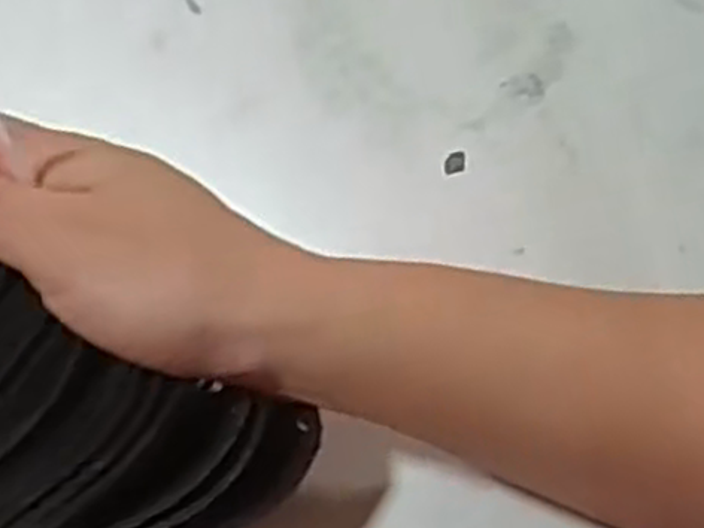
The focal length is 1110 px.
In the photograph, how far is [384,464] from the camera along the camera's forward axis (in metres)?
0.375

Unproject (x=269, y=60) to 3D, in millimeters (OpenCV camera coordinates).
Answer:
(-31, -76, 415)

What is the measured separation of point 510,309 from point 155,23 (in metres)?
0.195

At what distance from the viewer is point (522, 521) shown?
362 millimetres

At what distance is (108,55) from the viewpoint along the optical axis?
0.417 m

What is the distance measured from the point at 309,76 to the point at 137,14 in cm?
7.0

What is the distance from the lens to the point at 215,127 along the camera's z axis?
0.408m

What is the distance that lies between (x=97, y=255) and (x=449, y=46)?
166mm

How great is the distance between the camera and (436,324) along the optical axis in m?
0.305

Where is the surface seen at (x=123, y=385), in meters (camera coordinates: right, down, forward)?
(-0.062, 0.033, 0.316)

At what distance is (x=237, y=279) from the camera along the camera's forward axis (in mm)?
302

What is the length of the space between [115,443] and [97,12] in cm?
18.2

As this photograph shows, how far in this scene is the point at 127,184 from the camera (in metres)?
0.313

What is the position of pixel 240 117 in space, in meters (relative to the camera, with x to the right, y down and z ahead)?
(-0.040, -0.054, 0.409)

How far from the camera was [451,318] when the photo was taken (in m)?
0.305

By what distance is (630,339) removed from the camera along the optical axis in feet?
0.978
